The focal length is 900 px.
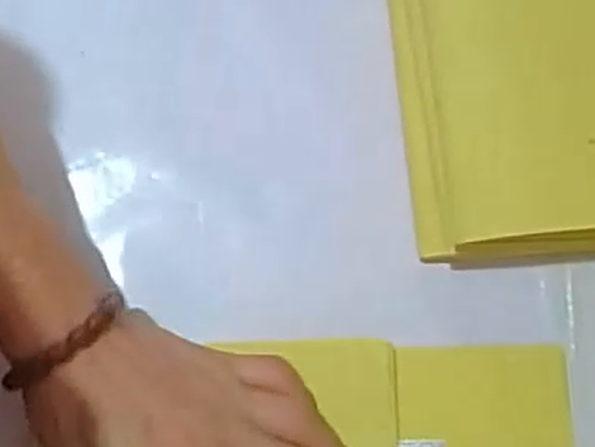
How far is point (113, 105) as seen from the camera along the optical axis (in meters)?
0.445

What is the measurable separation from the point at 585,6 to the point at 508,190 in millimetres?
93

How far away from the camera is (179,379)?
35.0 cm

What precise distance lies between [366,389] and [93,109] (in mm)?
192

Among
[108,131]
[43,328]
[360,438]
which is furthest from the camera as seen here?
[108,131]

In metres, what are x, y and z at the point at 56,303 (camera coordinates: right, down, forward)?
(-0.092, 0.030, 0.335)

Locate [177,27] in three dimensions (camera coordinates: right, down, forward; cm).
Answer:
(-6.2, -10.1, 45.5)

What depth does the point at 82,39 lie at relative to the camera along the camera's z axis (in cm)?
45.3

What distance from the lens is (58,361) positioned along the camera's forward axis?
0.332 metres

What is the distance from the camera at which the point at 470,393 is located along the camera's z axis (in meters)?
0.397

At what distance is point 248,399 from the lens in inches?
14.02

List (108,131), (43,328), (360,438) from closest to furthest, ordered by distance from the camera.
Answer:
(43,328) < (360,438) < (108,131)

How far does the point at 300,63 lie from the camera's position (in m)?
0.454

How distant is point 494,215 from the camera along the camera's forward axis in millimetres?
385

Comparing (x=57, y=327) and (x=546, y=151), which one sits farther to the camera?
(x=546, y=151)

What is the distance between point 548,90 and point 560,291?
94 millimetres

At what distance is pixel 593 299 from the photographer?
42.9 cm

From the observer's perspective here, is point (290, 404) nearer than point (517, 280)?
Yes

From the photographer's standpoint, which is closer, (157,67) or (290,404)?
(290,404)

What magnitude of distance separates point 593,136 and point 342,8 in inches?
5.59

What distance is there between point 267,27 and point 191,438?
0.218 m

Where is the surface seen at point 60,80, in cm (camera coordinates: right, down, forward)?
(-12.1, -7.3, 44.7)

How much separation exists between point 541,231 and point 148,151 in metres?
0.186
